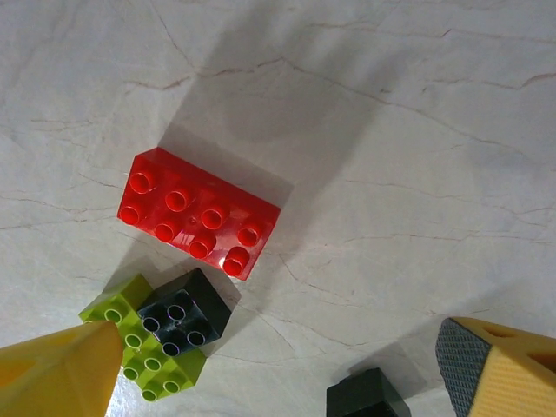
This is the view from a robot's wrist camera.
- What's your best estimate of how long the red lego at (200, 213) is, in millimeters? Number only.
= 62
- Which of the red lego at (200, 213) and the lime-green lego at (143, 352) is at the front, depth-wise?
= red lego
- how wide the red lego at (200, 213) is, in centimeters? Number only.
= 3.5
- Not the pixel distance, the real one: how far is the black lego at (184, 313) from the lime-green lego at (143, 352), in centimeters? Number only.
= 4.0
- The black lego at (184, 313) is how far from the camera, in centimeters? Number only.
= 15.5
